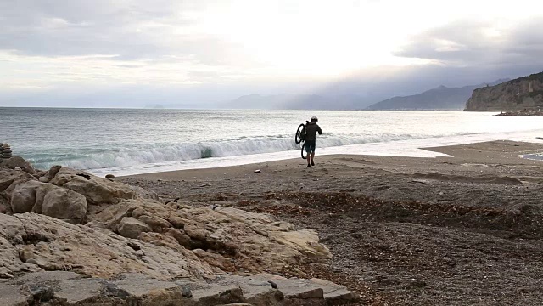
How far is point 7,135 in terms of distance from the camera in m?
44.0

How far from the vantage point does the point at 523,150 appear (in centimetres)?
2862

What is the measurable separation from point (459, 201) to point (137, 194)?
252 inches

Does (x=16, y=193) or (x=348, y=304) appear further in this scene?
(x=16, y=193)

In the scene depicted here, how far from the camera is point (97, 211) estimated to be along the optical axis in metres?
6.33

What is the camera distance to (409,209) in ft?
32.7

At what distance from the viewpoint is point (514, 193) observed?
1028cm

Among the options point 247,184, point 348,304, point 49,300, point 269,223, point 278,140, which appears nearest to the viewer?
point 49,300

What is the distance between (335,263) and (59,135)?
1684 inches

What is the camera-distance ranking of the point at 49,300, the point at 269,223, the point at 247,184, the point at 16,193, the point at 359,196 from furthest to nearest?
the point at 247,184 > the point at 359,196 > the point at 269,223 > the point at 16,193 > the point at 49,300

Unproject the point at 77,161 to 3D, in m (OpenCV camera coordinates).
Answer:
(-9.09, 0.42, 23.56)

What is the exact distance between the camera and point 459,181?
45.7 feet

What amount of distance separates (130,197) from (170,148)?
2234 centimetres

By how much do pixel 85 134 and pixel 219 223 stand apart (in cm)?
4143

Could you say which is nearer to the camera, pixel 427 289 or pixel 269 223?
pixel 427 289

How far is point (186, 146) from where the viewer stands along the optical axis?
2945cm

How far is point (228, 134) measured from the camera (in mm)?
47812

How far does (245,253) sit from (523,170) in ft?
45.2

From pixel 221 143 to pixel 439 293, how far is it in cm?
2714

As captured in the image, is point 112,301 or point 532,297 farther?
point 532,297

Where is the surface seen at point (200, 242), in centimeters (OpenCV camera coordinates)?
(-89, 113, 633)

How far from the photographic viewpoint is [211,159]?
2689 centimetres

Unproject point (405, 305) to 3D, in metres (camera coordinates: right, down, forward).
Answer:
(1.44, 1.63, 5.38)
